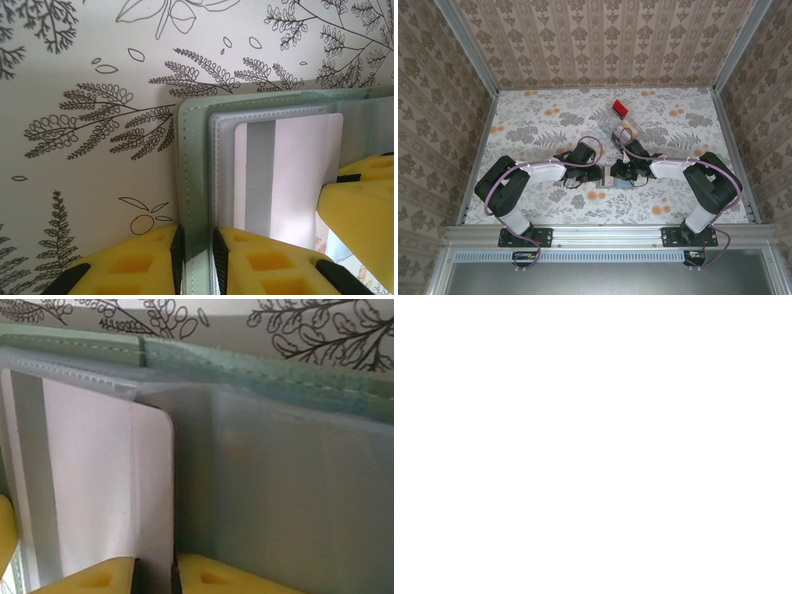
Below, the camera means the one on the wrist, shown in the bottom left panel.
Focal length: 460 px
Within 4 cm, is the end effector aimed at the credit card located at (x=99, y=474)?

yes

